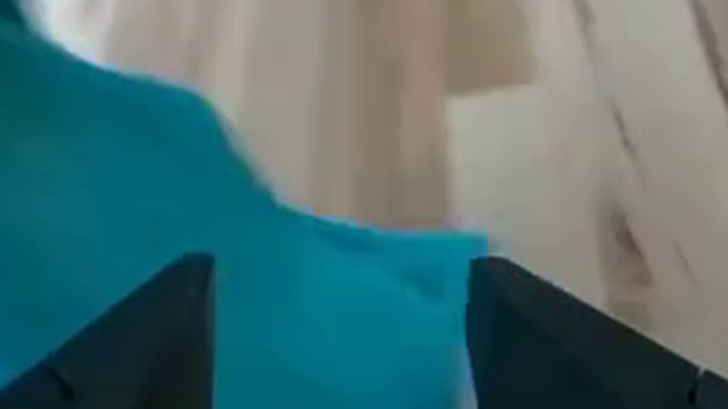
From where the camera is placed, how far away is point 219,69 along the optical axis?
0.36m

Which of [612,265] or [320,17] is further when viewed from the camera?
[320,17]

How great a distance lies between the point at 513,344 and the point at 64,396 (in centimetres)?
4.6

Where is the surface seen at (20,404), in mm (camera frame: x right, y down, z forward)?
(-26, 15, 65)

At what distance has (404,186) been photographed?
0.966 feet

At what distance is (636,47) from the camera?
294 mm

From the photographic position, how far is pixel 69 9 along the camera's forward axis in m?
0.42

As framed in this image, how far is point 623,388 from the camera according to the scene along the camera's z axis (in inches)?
2.95

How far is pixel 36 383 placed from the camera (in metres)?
0.07

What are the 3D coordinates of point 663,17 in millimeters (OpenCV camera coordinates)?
(98, -62, 298)

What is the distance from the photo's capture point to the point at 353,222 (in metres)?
0.29

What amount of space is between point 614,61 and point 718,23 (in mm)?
33

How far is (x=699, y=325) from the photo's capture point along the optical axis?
0.24 metres

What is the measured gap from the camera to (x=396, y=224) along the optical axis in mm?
287

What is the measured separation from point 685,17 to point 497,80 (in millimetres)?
63

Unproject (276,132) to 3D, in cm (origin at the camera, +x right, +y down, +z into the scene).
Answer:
(-3.3, -2.7, 32.7)

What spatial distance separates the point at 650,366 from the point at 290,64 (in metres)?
0.28

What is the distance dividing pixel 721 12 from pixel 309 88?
14.3 cm

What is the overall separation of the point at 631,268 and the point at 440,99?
0.298 ft
